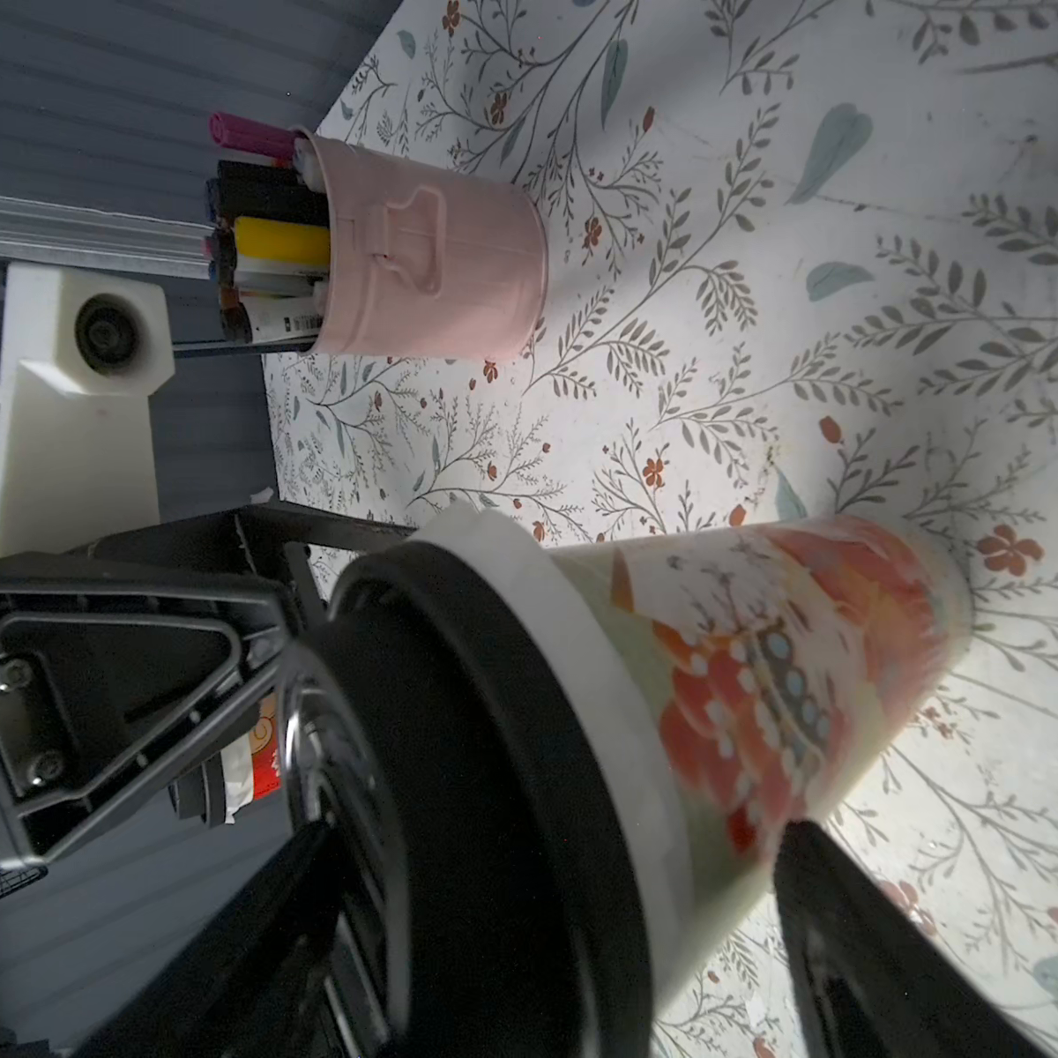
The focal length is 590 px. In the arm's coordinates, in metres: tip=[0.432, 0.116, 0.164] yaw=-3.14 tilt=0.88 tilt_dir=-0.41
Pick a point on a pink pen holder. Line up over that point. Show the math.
Pink pen holder: pixel (428, 266)
Going straight down, the gripper lands at: (924, 634)
Error right in the picture: about -0.199 m
Error up in the picture: about 0.132 m
Picture right, in the arm's axes = (cos(yaw), sin(yaw)) = (cos(-3.14), sin(-3.14)) = (-1.000, -0.002)
Picture up, in the arm's axes = (-sin(yaw), cos(yaw)) = (0.002, -1.000)
Move = error right * picture right + error up * picture up = -0.199 * (-1.000, -0.002) + 0.132 * (0.002, -1.000) = (0.199, -0.132) m
Goal = tip + move = (0.432, 0.116) + (0.199, -0.132) = (0.631, -0.016) m
Length of the move = sqrt(0.199^2 + (-0.132)^2) = 0.239 m
Lined up before moving (within 0.02 m)? 0.239 >= 0.02, so no
